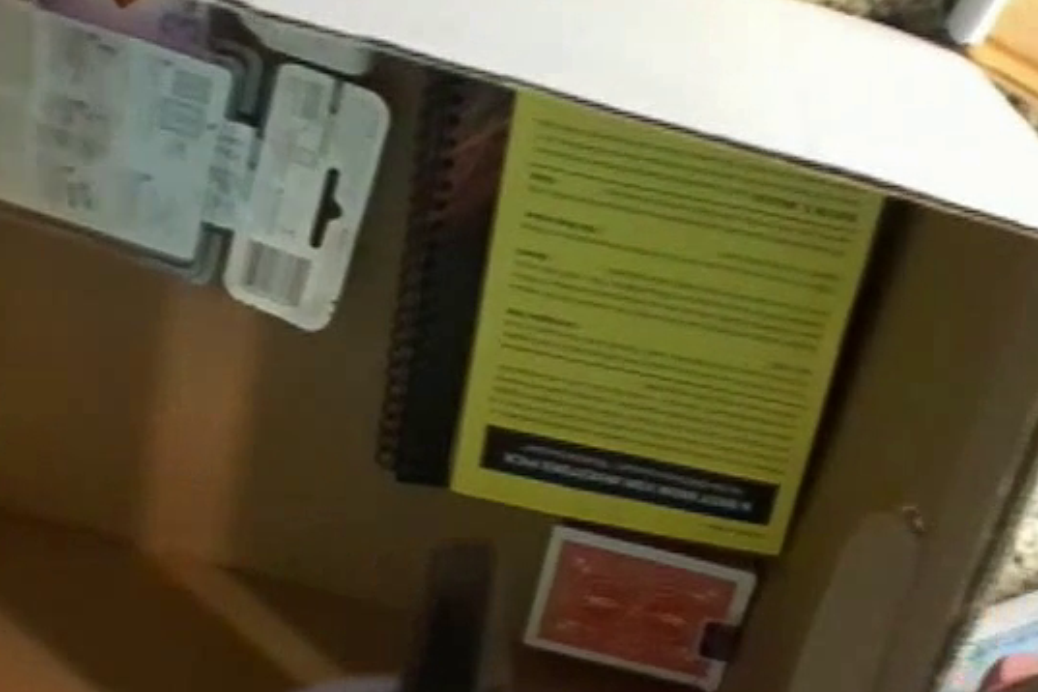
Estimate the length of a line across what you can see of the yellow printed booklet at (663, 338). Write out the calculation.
True size ≈ 14.0 cm
Edge pixels: (482, 289), (831, 384)
Size in the image = √((831 − 482)² + (384 − 289)²) = 362 px
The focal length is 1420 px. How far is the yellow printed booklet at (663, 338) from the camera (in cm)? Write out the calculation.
Depth = focal length × true size ÷ size in the image = 1420 × 14.0 ÷ 362 = 54.9 cm
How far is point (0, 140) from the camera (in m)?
0.543
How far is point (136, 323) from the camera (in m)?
0.594
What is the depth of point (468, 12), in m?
0.334
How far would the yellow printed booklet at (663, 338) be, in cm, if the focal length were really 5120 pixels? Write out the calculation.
Depth = focal length × true size ÷ size in the image = 5120 × 14.0 ÷ 362 = 198.0 cm
